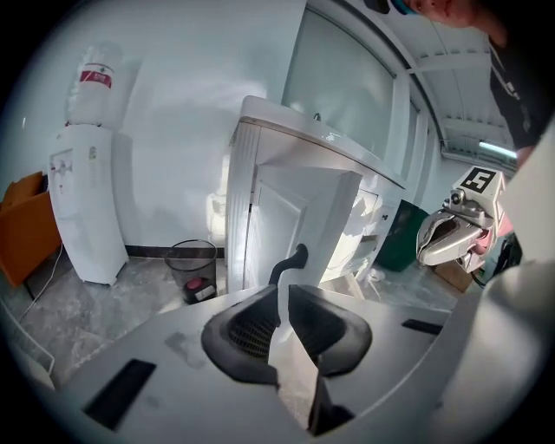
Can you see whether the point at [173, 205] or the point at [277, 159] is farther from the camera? point at [173, 205]
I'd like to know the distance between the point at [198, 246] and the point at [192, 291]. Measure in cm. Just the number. 33.9
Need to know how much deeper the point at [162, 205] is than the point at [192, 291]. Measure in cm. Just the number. 9.5
